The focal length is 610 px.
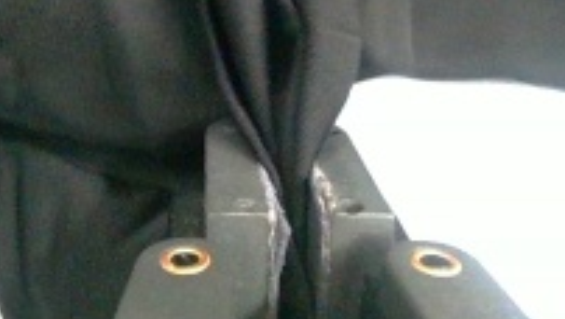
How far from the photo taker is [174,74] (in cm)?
11.4

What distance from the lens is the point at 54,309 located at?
0.097 metres

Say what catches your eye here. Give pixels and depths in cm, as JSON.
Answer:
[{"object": "black cloth", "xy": [283, 1], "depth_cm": 10.7}]

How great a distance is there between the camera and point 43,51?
0.109 m

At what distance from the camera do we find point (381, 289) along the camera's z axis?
0.073 metres

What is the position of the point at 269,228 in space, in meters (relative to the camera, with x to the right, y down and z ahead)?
(-0.002, 0.009, 0.083)

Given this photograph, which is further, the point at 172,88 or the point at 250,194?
the point at 172,88

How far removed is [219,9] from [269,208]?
0.039 meters

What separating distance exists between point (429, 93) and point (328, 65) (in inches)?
3.35

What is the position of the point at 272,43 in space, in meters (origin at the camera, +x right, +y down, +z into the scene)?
(-0.002, -0.021, 0.108)

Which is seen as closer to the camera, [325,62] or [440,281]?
[440,281]

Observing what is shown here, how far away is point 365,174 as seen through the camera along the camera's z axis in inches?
3.60

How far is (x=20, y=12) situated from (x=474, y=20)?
0.139 meters

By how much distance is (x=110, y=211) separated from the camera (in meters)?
0.115

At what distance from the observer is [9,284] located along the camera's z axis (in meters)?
0.101

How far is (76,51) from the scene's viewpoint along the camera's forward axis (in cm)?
11.1

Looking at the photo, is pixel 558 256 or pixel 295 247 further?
pixel 558 256

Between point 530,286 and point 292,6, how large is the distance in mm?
107
